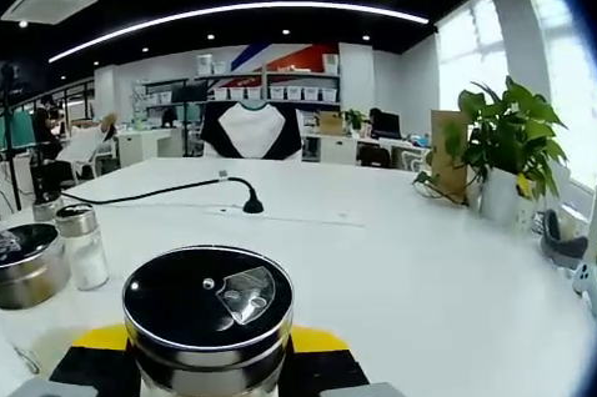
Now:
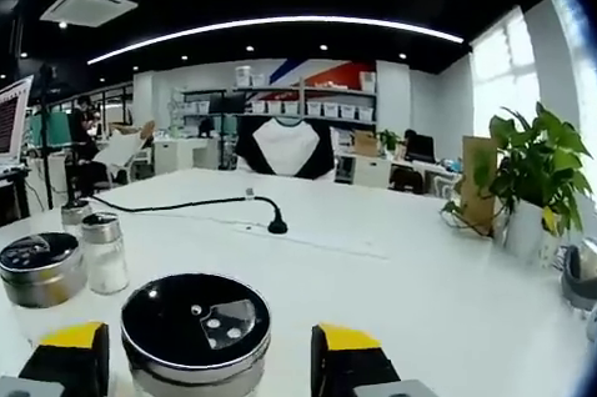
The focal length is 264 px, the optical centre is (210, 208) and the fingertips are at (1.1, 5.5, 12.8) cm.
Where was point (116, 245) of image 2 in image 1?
[93, 237]
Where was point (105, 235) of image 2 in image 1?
[81, 226]
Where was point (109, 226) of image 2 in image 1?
[84, 216]
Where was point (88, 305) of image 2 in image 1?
[71, 302]
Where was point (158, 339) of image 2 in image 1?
[169, 320]
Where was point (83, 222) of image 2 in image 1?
[56, 216]
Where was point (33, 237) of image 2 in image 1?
[5, 235]
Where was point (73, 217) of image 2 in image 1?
[45, 213]
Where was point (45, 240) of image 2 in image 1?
[18, 238]
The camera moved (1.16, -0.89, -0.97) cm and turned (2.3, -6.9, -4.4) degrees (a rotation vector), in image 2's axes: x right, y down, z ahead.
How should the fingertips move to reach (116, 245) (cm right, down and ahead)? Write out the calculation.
Same point in image 1: (93, 237)
Lens distortion: too large to triangulate
Estimated depth ≈ 27.5 cm
Right of the camera ≈ -10.3 cm
Down from the camera ≈ 4.0 cm
Offset = (right, down, depth) - fingertips = (-10.3, 4.0, 27.5) - (1.1, 5.5, 12.8) = (-11.4, -1.5, 14.7) cm
Between the fingers? no
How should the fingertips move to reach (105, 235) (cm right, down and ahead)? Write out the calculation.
Same point in image 1: (81, 226)
Lens distortion: too large to triangulate
Estimated depth ≈ 26.2 cm
Right of the camera ≈ -11.0 cm
Down from the camera ≈ 2.8 cm
Offset = (right, down, depth) - fingertips = (-11.0, 2.8, 26.2) - (1.1, 5.5, 12.8) = (-12.1, -2.7, 13.4) cm
Between the fingers? no
